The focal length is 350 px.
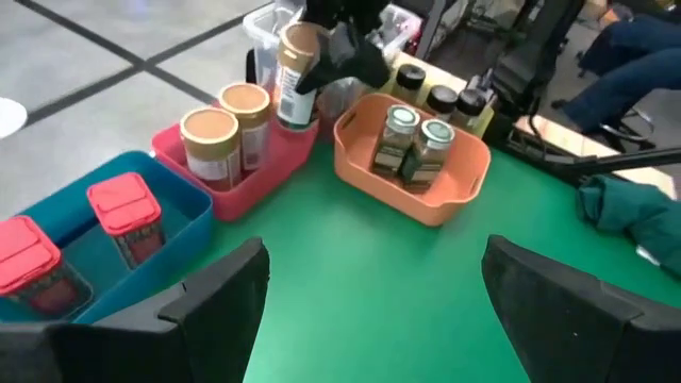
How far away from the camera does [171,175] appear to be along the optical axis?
38.8cm

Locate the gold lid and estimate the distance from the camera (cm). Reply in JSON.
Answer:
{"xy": [300, 48], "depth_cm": 34.8}

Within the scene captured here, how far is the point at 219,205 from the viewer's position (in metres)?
0.396

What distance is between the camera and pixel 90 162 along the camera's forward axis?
60.26 inches

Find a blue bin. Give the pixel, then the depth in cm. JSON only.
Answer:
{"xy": [170, 186], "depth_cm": 40.5}

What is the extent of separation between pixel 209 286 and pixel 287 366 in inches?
12.32

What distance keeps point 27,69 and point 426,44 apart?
85.91 inches

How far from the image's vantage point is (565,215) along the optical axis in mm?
555

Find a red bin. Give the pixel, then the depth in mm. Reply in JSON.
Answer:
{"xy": [271, 170], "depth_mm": 438}

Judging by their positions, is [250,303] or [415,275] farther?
[415,275]

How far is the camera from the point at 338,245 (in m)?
0.444

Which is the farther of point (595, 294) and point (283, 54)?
point (283, 54)

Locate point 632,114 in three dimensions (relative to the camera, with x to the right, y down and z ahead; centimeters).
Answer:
(212.4, -59.1, 250.4)

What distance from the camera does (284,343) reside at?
0.357 metres

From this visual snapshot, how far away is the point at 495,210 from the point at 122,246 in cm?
49.3

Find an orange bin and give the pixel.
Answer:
(426, 202)

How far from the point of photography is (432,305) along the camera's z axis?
1.355 feet

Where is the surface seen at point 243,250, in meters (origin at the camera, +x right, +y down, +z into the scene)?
(-0.027, 0.015, 0.093)

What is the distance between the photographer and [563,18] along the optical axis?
47.3cm

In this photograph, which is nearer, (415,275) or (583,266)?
(415,275)

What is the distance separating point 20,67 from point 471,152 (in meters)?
2.418
